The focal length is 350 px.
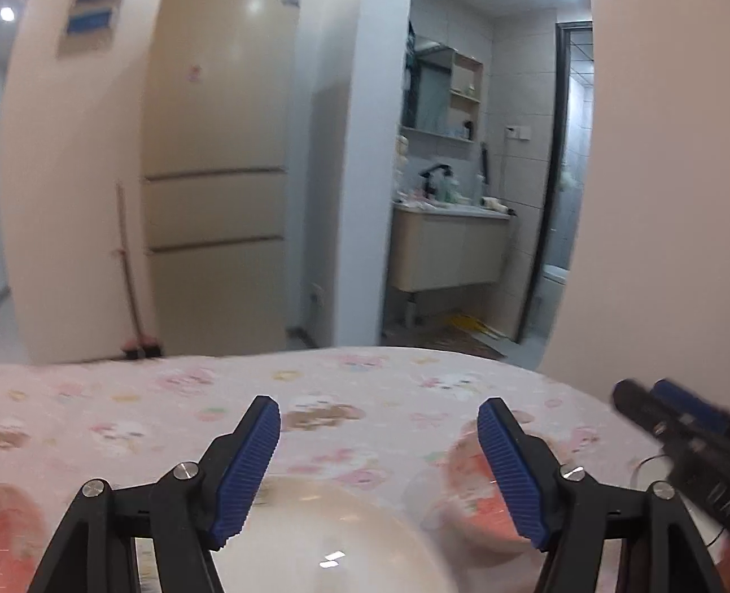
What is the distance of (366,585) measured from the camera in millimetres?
179

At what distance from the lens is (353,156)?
130.7 centimetres

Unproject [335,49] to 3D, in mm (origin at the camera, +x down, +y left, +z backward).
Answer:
(-1102, 138, -1263)

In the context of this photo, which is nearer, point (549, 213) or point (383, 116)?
point (383, 116)

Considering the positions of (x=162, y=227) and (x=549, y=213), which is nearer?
(x=162, y=227)

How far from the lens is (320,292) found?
65.63 inches

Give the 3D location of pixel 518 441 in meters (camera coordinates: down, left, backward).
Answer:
(0.037, -0.040, -0.078)

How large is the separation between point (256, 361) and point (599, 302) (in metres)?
0.570

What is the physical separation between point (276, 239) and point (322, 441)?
98.8cm

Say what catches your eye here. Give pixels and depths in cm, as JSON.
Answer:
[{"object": "large white plate", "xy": [320, 572], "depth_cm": 18.8}]

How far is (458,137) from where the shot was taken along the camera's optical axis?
6.317ft

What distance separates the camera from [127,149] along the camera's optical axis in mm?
1168

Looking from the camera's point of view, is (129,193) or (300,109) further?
(300,109)

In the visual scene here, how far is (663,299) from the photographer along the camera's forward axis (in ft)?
1.308

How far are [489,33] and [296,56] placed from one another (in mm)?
1398

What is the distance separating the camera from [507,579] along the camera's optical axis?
0.183 m

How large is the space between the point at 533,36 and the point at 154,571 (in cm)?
258.6

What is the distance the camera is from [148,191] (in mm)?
938
